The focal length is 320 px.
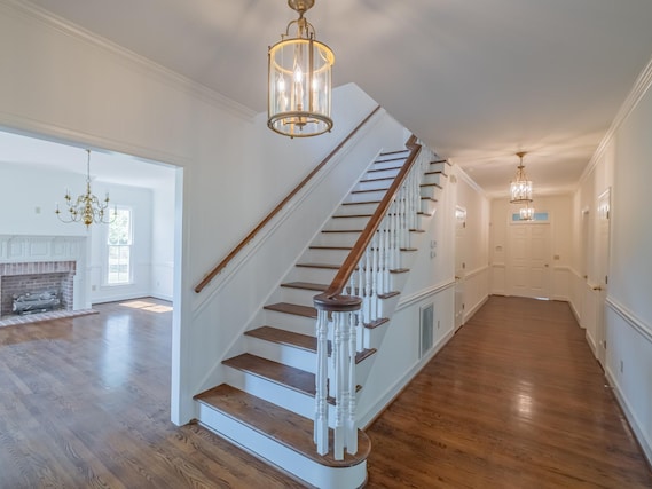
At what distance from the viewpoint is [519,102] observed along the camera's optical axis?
8.96ft

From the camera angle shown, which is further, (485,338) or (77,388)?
(485,338)

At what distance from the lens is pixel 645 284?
2397 mm

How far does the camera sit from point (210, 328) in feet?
8.63

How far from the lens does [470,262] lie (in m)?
6.23

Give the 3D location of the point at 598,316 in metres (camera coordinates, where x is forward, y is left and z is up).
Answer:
(4.15, -3.36, -0.90)

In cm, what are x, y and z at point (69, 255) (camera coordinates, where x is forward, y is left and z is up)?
(626, 518, -24)

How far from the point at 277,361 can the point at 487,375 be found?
242 centimetres

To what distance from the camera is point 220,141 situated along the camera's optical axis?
106 inches

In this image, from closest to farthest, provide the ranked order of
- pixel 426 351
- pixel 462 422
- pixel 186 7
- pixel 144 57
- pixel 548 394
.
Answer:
pixel 186 7, pixel 144 57, pixel 462 422, pixel 548 394, pixel 426 351

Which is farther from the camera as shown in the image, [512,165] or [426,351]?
[512,165]

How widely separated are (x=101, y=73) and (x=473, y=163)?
455 centimetres

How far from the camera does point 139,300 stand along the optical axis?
754cm

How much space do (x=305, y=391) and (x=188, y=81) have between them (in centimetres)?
243

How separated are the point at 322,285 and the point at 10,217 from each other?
19.8 feet

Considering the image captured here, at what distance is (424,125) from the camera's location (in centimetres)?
326

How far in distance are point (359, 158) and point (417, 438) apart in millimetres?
3713

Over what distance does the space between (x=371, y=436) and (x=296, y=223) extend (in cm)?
217

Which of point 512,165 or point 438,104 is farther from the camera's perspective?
point 512,165

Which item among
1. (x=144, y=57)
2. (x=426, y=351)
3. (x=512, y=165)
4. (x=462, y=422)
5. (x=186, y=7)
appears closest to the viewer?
(x=186, y=7)

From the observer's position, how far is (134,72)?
208 cm

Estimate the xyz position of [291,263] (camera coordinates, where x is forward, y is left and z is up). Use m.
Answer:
(3.59, 0.39, -0.22)

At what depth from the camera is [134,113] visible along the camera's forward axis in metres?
2.09
